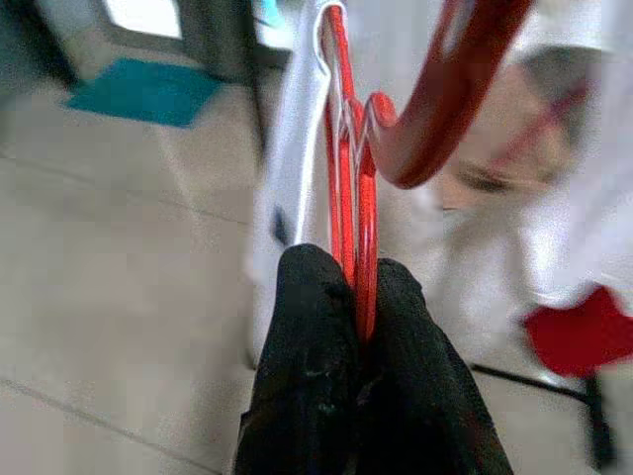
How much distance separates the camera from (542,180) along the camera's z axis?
0.953 feet

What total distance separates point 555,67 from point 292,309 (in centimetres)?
26.5

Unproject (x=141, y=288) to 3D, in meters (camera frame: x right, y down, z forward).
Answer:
(-0.400, 0.130, 0.908)

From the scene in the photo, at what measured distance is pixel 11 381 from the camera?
804 mm

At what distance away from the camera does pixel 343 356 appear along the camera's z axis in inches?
2.37

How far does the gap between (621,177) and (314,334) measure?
0.313 m

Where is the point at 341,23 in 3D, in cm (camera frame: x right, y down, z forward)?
(1.0, -8.0, 15.2)

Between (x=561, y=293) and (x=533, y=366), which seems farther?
(x=533, y=366)

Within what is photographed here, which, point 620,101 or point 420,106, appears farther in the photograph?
point 620,101

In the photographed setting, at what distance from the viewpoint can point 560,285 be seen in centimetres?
34.4

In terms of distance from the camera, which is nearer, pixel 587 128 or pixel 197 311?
pixel 587 128

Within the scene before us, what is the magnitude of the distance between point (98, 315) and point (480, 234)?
81.2 centimetres

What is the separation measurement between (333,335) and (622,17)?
273 millimetres

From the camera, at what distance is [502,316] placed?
48.9 cm

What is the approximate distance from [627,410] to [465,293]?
0.520m

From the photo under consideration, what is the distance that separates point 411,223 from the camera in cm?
46.6

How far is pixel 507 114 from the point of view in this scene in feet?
0.910

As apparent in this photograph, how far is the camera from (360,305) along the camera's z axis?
0.233 feet

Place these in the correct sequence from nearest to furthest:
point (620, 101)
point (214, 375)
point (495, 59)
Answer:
1. point (495, 59)
2. point (620, 101)
3. point (214, 375)

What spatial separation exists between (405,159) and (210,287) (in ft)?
2.931

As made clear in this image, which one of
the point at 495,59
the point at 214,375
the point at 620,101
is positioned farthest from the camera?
the point at 214,375

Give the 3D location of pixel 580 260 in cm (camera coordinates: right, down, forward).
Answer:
(21.7, 2.4, 32.3)

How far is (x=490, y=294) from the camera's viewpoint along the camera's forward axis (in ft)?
1.585
